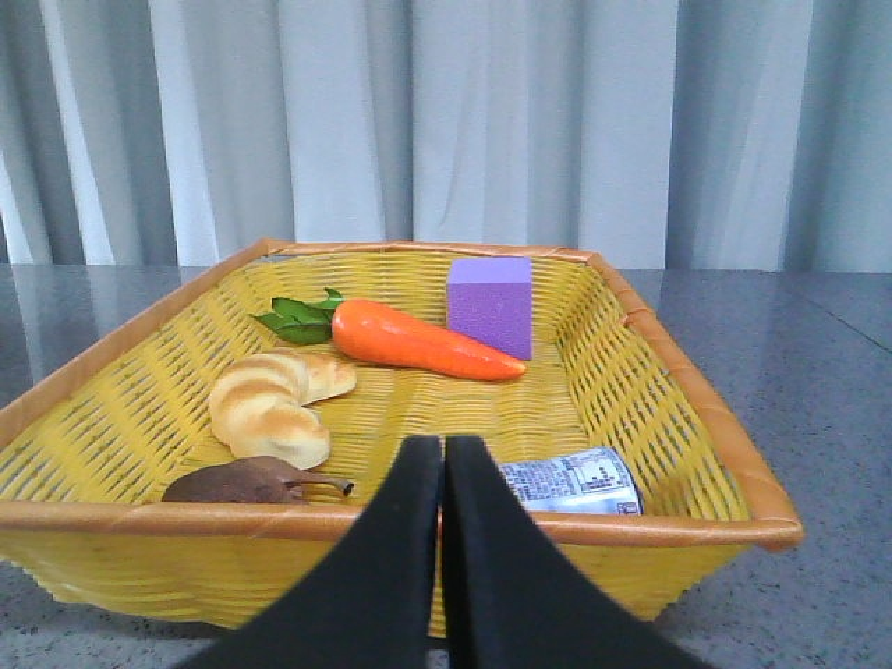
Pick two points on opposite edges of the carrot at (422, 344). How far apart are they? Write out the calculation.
Physical size ≈ 18.3 cm
Endpoints: (271, 305), (525, 371)
Apparent size = √((525 − 271)² + (371 − 305)²) = 262 px
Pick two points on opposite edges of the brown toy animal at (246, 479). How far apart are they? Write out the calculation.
Physical size ≈ 7.2 cm
Endpoints: (179, 479), (342, 479)
Apparent size = 342 − 179 = 163 px
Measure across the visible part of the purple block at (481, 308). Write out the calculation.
Physical size ≈ 5.8 cm
Endpoints: (448, 308), (531, 308)
Apparent size = 531 − 448 = 83 px
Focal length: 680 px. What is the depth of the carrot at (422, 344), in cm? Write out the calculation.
Distance from the camera = focal length × physical size ÷ apparent size = 680 × 18.3 ÷ 262 = 47.5 cm
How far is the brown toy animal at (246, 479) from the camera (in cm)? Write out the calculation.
Distance from the camera = focal length × physical size ÷ apparent size = 680 × 7.2 ÷ 163 = 30.0 cm
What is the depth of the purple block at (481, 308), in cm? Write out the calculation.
Distance from the camera = focal length × physical size ÷ apparent size = 680 × 5.8 ÷ 83 = 47.5 cm
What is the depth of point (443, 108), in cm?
69.1
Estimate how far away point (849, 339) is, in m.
0.55
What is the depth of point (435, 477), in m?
0.10
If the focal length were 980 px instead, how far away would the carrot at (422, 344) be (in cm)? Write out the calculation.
Distance from the camera = focal length × physical size ÷ apparent size = 980 × 18.3 ÷ 262 = 68.5 cm
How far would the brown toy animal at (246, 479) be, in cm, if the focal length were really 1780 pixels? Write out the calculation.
Distance from the camera = focal length × physical size ÷ apparent size = 1780 × 7.2 ÷ 163 = 78.6 cm
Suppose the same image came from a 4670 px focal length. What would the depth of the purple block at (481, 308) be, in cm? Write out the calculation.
Distance from the camera = focal length × physical size ÷ apparent size = 4670 × 5.8 ÷ 83 = 326.3 cm
